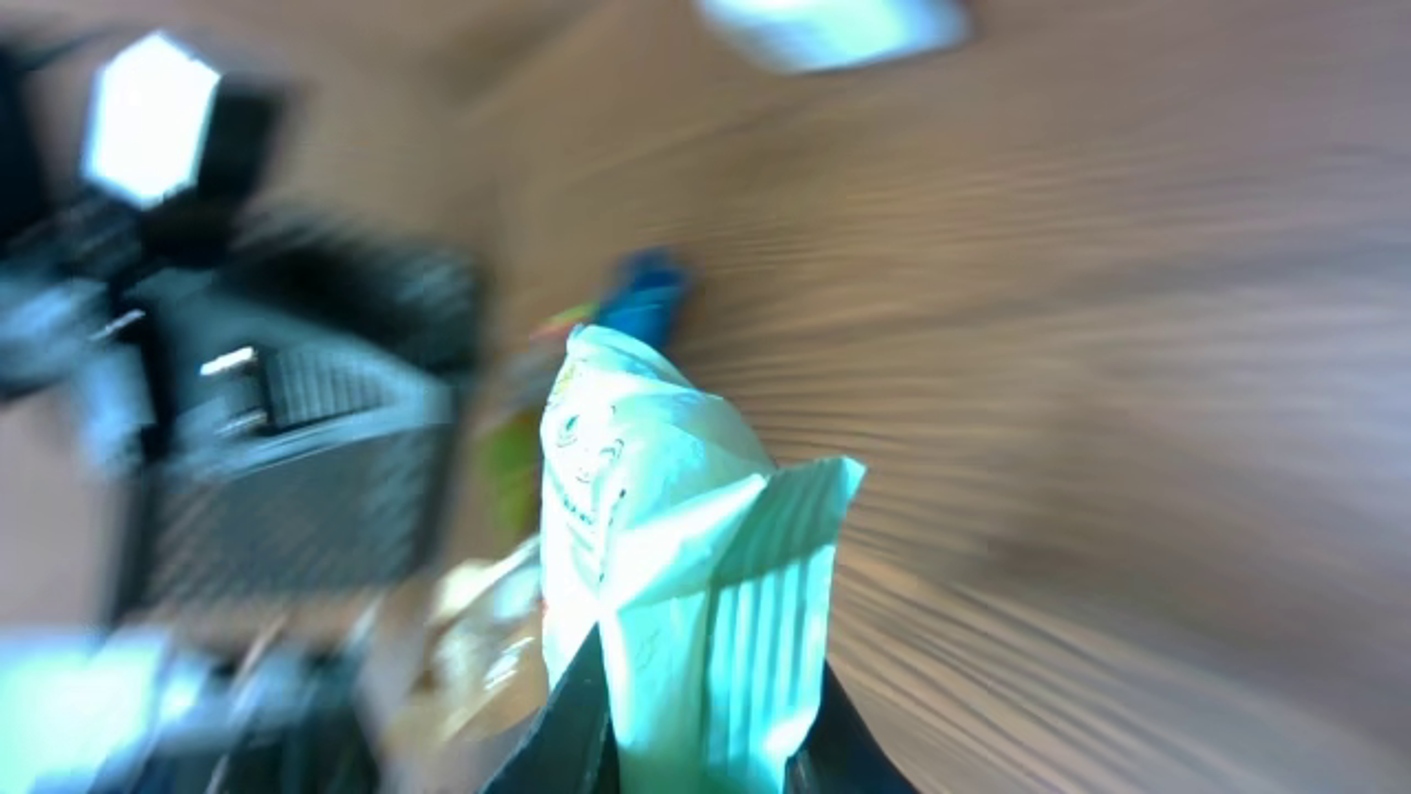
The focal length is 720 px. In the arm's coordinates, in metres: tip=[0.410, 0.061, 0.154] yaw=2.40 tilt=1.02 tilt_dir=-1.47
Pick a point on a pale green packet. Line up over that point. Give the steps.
Pale green packet: pixel (688, 530)
Where the gripper would land: (1159, 588)
Error right in the picture ≈ 0.018 m, after correcting for the viewing angle (in raw pixels, the point is left of the landing spot)
Error up in the picture ≈ 0.016 m
Picture right, in the arm's axes = (cos(yaw), sin(yaw)) = (cos(2.40), sin(2.40)) = (-0.737, 0.675)
Picture up, in the arm's axes = (-sin(yaw), cos(yaw)) = (-0.675, -0.737)
Move = error right · picture right + error up · picture up = 0.018 · (-0.737, 0.675) + 0.016 · (-0.675, -0.737) = (-0.024, 0.000) m
Target = tip + move = (0.410, 0.061) + (-0.024, 0.000) = (0.386, 0.061) m
Length of the move = √((-0.024)² + 0.000²) = 0.024 m
Lined up to begin with (within 0.02 m)? 0.024 ≥ 0.02, so no
